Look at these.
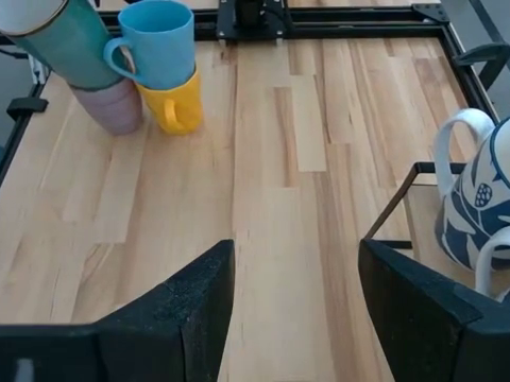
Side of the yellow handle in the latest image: left.
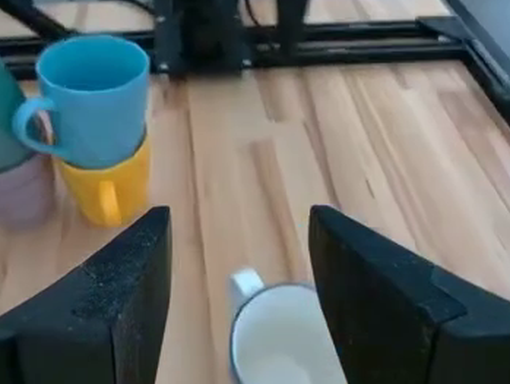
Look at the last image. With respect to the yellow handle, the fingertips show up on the right side of the frame.
